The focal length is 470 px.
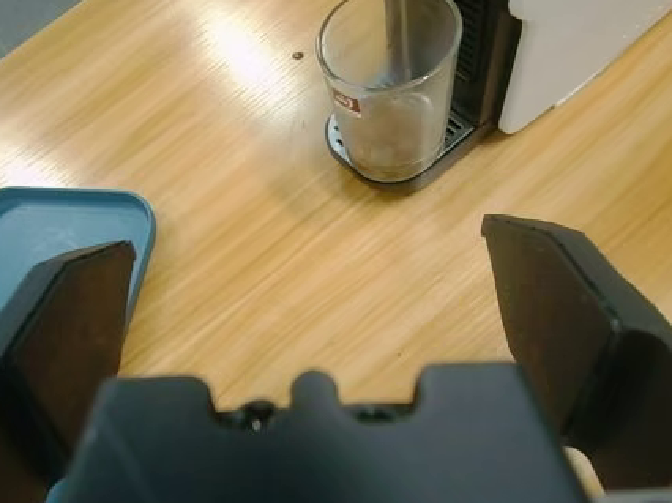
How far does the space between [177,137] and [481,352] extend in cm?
28.3

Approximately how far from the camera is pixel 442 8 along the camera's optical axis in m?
0.247

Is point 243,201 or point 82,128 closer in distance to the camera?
point 243,201

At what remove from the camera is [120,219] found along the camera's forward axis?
351 mm

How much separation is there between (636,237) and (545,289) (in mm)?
240

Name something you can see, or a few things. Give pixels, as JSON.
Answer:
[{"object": "glass", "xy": [392, 82]}]

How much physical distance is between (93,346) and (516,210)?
0.277m

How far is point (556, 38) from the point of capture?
269 mm

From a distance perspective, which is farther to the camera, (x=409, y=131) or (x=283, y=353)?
(x=283, y=353)

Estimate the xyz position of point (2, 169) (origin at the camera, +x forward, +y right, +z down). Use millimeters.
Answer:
(396, -292, -72)

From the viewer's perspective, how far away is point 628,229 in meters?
0.295

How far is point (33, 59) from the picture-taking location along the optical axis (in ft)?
1.477

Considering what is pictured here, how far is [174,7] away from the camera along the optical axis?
44.9 cm

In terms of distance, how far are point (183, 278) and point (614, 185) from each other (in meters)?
0.289

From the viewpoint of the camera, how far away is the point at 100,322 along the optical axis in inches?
3.87

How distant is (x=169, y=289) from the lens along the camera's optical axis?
1.057 ft

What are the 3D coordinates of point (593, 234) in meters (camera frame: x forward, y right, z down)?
(0.297, 0.156, -0.010)
